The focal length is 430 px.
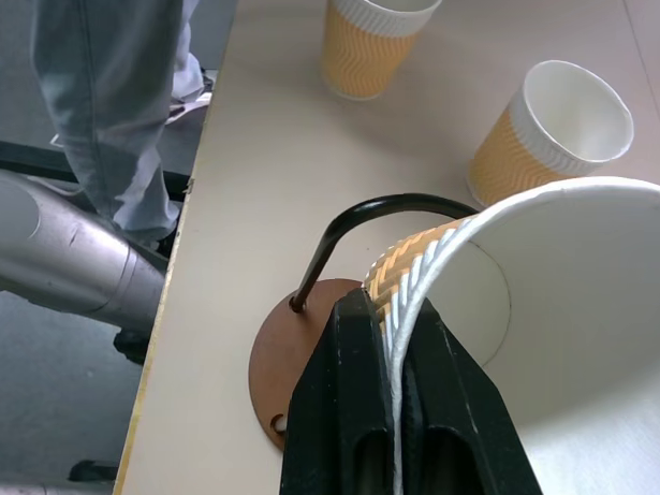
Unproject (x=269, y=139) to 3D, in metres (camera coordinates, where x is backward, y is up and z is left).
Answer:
(-0.298, 0.076, 0.042)

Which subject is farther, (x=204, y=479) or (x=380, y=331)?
(x=204, y=479)

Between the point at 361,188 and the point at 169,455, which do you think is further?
the point at 361,188

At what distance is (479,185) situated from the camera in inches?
11.80

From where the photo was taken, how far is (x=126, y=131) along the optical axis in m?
0.66

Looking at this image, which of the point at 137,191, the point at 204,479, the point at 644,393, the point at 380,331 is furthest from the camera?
the point at 137,191

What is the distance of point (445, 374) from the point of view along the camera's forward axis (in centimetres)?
6.4

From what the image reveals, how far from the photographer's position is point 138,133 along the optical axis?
677 mm

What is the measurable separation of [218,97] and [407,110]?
144mm

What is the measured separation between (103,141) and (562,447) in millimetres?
720

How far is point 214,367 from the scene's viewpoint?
23.5 cm

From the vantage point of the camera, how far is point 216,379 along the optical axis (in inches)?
9.16

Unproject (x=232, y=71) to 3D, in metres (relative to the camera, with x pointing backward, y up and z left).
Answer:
(-0.312, 0.130, 0.072)

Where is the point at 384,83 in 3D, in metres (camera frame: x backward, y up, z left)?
(-0.320, 0.124, -0.042)

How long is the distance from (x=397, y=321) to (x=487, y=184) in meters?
0.25

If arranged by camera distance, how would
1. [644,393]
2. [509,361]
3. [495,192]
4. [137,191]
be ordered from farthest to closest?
[137,191]
[495,192]
[509,361]
[644,393]

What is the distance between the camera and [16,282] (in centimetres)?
36.0

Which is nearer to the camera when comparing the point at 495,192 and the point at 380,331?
the point at 380,331

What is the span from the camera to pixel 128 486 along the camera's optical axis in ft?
0.68

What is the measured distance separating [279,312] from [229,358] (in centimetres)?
3.8

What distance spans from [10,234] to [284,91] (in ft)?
0.81

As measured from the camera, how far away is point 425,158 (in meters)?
0.32

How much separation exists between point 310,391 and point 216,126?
0.26m
